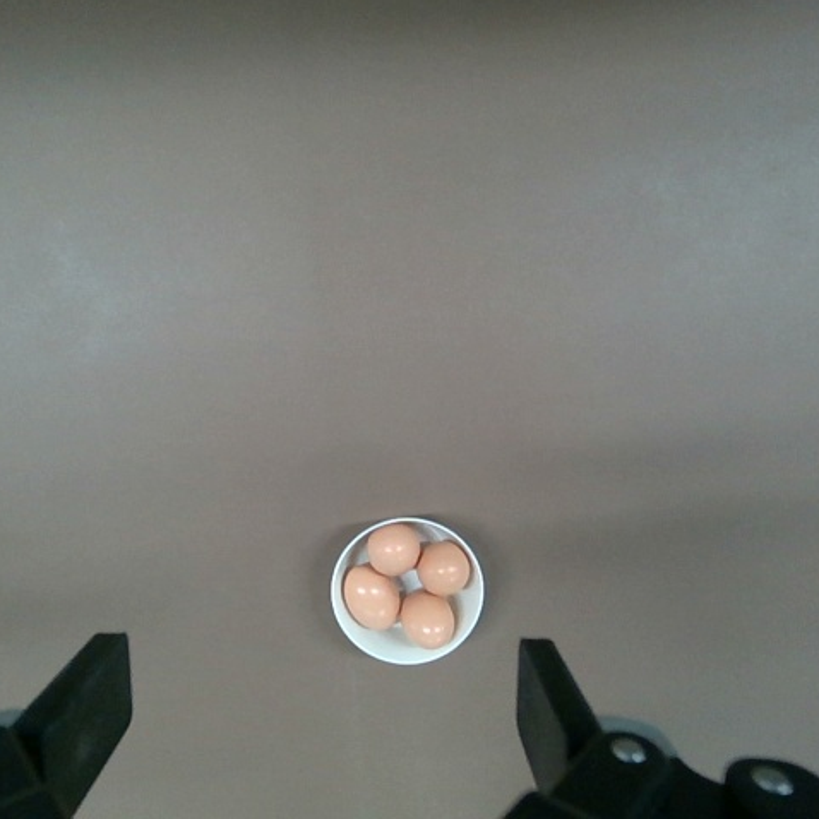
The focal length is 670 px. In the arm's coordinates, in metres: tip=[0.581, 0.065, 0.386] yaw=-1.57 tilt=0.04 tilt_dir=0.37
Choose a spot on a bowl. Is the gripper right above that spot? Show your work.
Bowl: at (343, 619)
Going straight down, the gripper lands at: (362, 446)
Error right in the image ≈ -0.016 m
Error up in the image ≈ -0.132 m
Image right, in the arm's axes = (cos(yaw), sin(yaw)) = (cos(-1.57), sin(-1.57)) = (0.001, -1.000)
Image up, in the arm's axes = (-sin(yaw), cos(yaw)) = (1.000, 0.001)
Move = error right × image right + error up × image up = -0.016 × (0.001, -1.000) + (-0.132) × (1.000, 0.001) = (-0.132, 0.016) m
Target = tip + move = (0.581, 0.065) + (-0.132, 0.016) = (0.449, 0.081) m
Distance to move = √((-0.132)² + 0.016²) = 0.133 m
Lined up (within 0.02 m)? 0.133 ≥ 0.02, so no
